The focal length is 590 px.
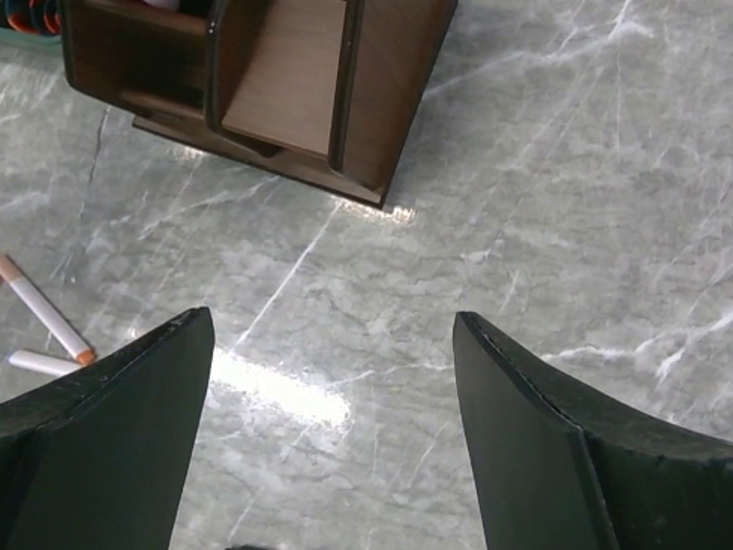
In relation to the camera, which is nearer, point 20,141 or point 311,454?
point 311,454

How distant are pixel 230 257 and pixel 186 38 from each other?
0.500ft

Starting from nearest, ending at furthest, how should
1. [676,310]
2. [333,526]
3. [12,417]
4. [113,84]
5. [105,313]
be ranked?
1. [12,417]
2. [676,310]
3. [113,84]
4. [333,526]
5. [105,313]

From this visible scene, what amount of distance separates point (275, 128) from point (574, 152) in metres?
0.178

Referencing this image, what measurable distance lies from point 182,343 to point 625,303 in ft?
0.950

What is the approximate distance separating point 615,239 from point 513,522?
0.284 m

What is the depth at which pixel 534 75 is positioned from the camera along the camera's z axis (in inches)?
14.12

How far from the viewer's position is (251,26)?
0.307m

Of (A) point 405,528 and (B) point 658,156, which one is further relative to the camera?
(A) point 405,528

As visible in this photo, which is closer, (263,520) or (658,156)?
(658,156)

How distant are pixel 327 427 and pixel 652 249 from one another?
8.99 inches

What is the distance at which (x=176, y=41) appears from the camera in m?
0.333

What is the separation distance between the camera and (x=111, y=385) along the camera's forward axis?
94mm

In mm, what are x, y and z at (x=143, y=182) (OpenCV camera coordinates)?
(-167, -70, 434)

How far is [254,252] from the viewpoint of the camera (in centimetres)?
40.8

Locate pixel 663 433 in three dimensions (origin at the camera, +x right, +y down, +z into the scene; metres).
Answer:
(0.037, 0.020, 0.076)

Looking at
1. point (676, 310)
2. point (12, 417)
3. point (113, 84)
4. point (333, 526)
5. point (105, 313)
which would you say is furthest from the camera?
point (105, 313)

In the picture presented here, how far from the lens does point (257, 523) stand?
0.406m

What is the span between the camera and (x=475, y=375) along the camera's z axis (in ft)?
0.403

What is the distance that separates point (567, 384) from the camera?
0.098m

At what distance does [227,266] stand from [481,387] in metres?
0.321

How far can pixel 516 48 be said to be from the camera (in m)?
0.361

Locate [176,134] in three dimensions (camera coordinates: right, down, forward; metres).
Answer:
(-0.134, -0.099, 0.406)
